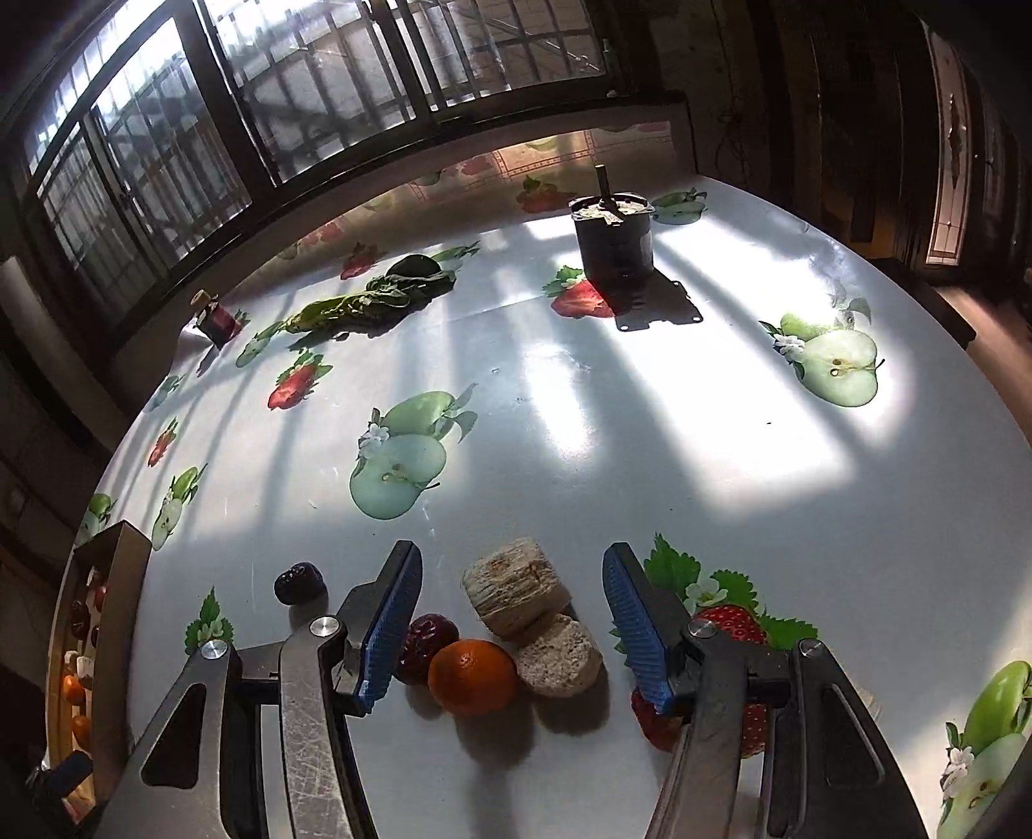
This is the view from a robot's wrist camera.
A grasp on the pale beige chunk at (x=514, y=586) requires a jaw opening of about 1.1 in.
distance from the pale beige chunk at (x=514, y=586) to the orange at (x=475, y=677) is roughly 1.3 in
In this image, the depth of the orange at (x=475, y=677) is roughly 4.2 in.
